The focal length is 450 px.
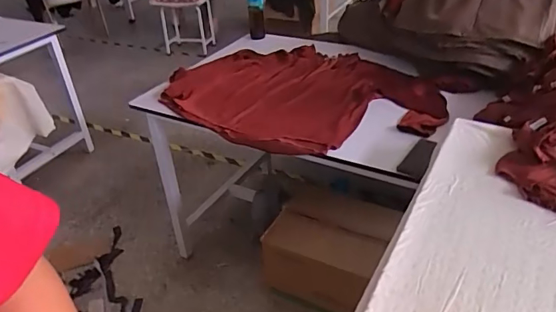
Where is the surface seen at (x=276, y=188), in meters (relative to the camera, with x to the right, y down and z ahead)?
(-0.008, 0.158, 2.164)

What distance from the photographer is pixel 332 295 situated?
1632 millimetres

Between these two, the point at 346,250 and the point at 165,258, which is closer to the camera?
the point at 346,250

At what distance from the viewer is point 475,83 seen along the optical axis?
1504 millimetres

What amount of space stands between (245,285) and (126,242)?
73.2 centimetres

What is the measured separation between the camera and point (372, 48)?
1893 mm

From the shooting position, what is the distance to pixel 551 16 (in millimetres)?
1465

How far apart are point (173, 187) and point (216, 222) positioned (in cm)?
50.7

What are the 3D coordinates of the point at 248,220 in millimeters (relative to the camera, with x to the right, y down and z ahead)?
(-145, 317, 2203)

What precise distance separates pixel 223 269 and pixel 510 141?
4.357 feet

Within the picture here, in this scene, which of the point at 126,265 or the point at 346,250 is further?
the point at 126,265

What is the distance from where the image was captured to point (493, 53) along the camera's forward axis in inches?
55.71

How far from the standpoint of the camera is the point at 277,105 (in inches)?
59.45

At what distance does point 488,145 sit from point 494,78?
22.00 inches

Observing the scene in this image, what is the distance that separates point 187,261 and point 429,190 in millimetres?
1408

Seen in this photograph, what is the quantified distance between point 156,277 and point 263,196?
60.2 cm

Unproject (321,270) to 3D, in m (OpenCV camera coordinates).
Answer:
(0.157, 0.413, 1.624)

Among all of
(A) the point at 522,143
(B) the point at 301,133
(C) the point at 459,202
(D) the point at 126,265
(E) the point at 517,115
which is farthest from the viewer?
(D) the point at 126,265

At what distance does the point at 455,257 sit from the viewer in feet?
2.462

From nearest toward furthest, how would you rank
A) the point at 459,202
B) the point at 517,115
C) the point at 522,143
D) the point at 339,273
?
the point at 459,202 → the point at 522,143 → the point at 517,115 → the point at 339,273

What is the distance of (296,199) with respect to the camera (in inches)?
72.30

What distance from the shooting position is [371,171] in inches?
47.07

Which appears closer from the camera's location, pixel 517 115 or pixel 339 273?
pixel 517 115
